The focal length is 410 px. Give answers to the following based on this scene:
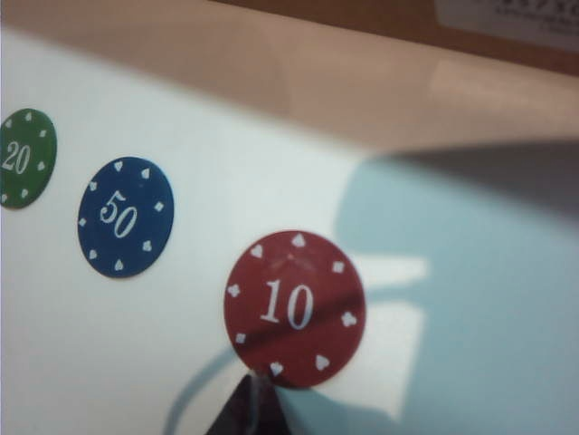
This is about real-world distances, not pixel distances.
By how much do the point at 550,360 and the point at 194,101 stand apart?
0.11 m

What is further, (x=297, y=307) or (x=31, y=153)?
(x=31, y=153)

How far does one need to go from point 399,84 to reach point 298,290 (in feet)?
0.19

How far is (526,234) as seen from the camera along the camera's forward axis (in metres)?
0.09

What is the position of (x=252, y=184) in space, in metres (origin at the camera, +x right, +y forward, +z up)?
(-0.012, 0.115, 0.009)

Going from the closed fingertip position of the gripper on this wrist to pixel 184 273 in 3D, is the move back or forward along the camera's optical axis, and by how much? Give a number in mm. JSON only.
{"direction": "forward", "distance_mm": 25}

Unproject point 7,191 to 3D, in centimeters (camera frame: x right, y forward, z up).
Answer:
(-11.0, 15.8, 0.9)

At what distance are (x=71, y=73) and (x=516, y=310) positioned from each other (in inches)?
6.36

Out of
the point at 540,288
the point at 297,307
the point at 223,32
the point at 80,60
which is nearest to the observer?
the point at 540,288

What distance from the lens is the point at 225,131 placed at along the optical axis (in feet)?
0.40

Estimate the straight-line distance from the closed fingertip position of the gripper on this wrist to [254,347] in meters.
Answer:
0.01

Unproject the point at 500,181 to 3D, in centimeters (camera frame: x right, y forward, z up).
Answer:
(4.4, 8.9, 0.7)

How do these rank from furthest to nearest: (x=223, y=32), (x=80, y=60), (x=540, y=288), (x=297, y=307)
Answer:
(x=80, y=60)
(x=223, y=32)
(x=297, y=307)
(x=540, y=288)

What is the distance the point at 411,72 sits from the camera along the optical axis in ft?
0.33

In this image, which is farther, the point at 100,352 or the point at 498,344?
the point at 100,352

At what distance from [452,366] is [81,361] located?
11.3cm

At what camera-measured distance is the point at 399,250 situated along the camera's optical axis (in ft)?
0.32

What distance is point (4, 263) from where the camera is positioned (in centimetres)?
15.6

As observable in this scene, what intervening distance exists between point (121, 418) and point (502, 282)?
0.11m

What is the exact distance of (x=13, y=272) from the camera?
153mm

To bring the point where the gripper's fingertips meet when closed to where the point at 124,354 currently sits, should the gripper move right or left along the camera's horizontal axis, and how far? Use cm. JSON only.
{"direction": "left", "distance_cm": 4.3}

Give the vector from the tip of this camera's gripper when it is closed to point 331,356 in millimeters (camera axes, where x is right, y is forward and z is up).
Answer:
(18, 4, 3)

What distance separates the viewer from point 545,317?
0.08 metres

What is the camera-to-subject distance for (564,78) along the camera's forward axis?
8.6cm

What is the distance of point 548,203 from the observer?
8.5cm

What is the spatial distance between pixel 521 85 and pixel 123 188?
0.11 m

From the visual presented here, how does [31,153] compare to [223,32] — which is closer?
[223,32]
